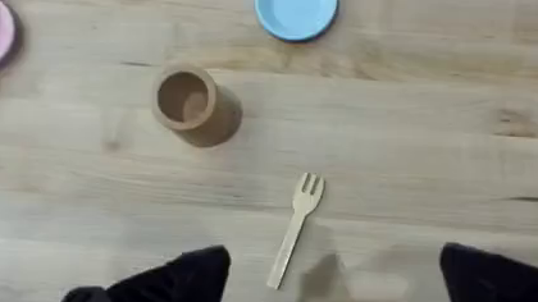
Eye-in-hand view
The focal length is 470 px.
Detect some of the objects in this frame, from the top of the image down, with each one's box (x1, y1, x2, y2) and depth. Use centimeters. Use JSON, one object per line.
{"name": "wooden cup", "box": [152, 64, 242, 147], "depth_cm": 43.1}
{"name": "wooden utensil", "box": [268, 173, 325, 289], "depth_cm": 43.7}

